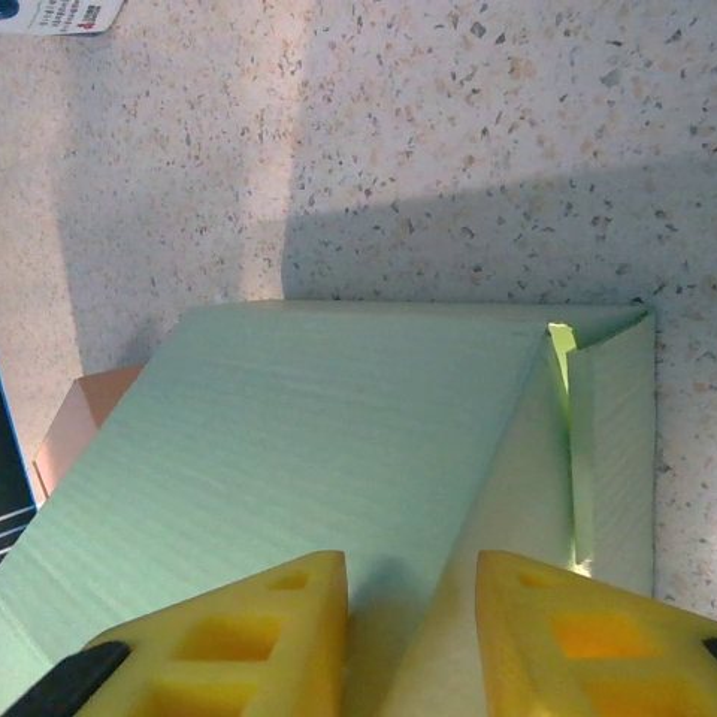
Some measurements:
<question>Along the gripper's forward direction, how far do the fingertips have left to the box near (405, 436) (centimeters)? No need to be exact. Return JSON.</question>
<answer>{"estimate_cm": 3}</answer>
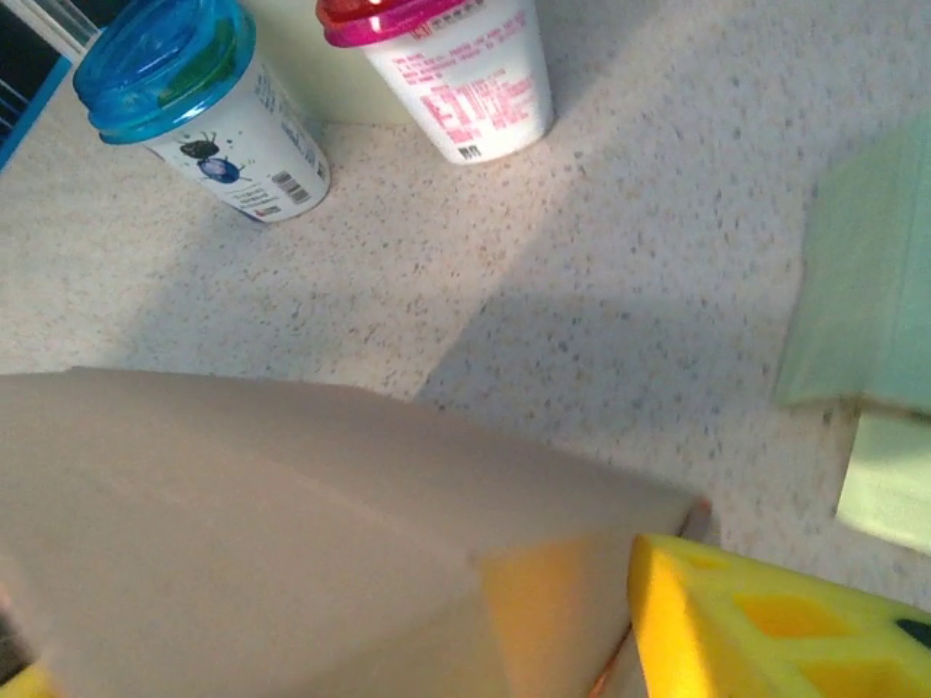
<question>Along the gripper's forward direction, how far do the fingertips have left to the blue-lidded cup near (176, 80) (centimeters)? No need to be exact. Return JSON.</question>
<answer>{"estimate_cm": 22}</answer>
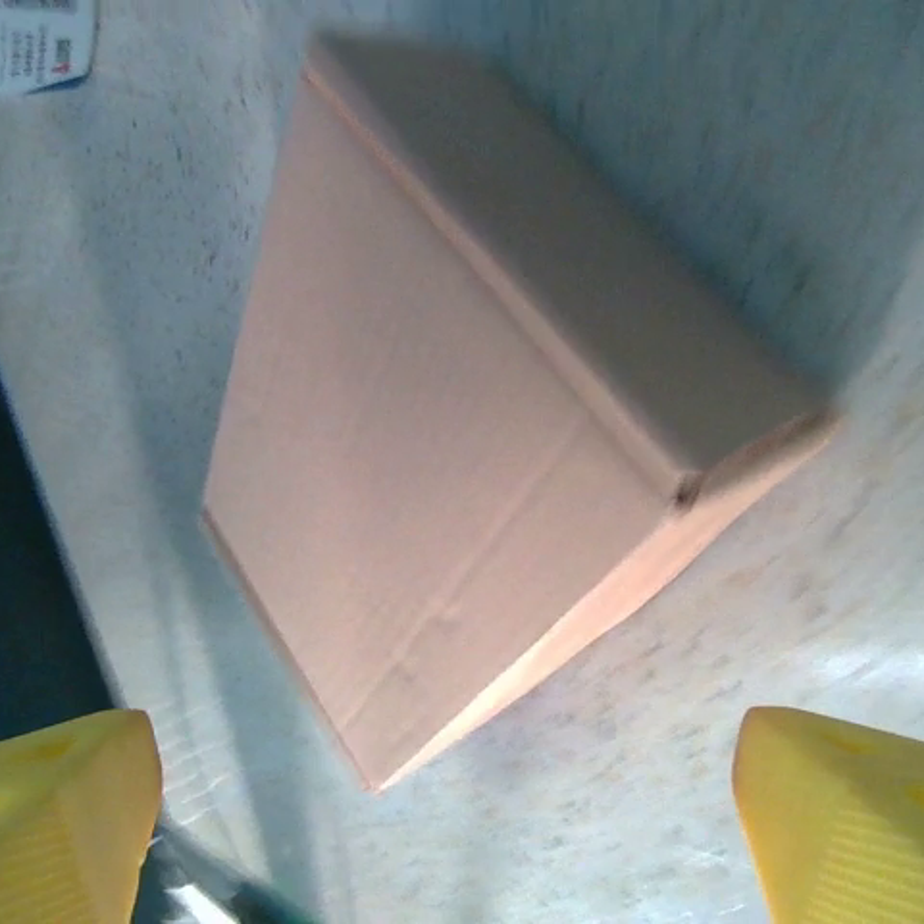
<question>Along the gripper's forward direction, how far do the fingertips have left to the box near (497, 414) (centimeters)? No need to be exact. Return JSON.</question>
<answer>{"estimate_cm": 4}</answer>
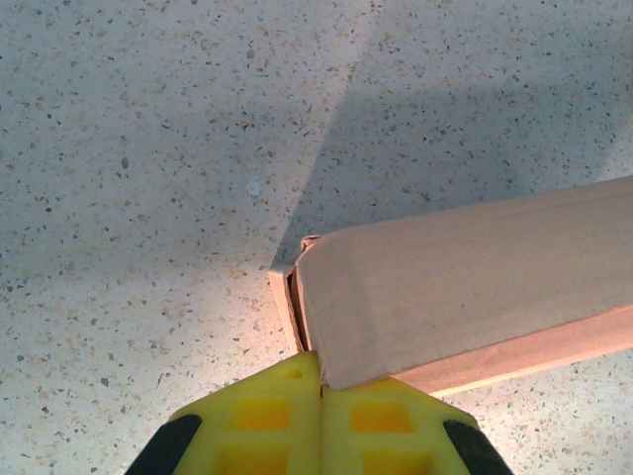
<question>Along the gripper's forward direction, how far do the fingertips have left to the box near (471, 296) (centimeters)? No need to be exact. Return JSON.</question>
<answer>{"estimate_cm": 1}</answer>
